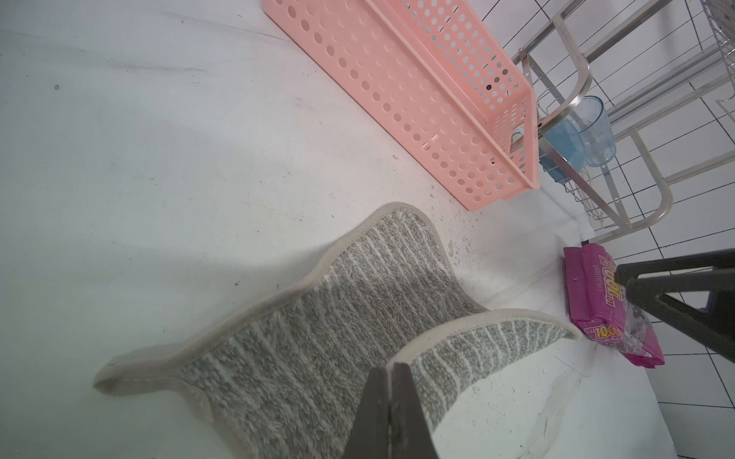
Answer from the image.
Okay, the spot at pixel (348, 253) versus the spot at pixel (571, 379): which one's closer to the camera? The spot at pixel (348, 253).
Okay, the spot at pixel (191, 119) versus the spot at pixel (337, 97): which one's closer to the camera? The spot at pixel (191, 119).
Okay, the spot at pixel (226, 444) versus the spot at pixel (434, 23): which one's closer to the camera? The spot at pixel (226, 444).
Work out how far the spot at pixel (134, 70) is from the camera's viewpoint. A rough figure will do. 16 centimeters.
